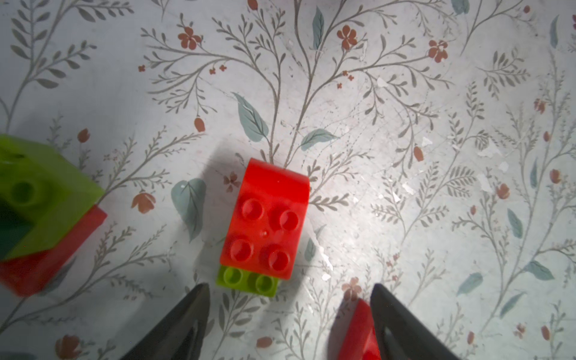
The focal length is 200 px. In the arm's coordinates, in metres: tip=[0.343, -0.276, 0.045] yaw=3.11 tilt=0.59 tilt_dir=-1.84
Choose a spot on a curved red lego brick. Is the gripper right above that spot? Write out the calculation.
Curved red lego brick: at (264, 218)
Where the gripper would land: (285, 288)
Offset right in the image ≈ -0.011 m
Offset up in the image ≈ 0.034 m
Image right, in the arm's axes = (cos(yaw), sin(yaw)) = (cos(3.11), sin(3.11)) = (-1.000, 0.032)
Image up, in the arm's axes = (-sin(yaw), cos(yaw)) = (-0.032, -1.000)
Move = offset right × image right + offset up × image up = -0.011 × (-1.000, 0.032) + 0.034 × (-0.032, -1.000) = (0.010, -0.034) m
Target = tip + move = (0.343, -0.276) + (0.010, -0.034) = (0.353, -0.310) m
Distance to move = √(0.010² + (-0.034)²) = 0.035 m
Lined up (within 0.02 m)? 0.035 ≥ 0.02, so no
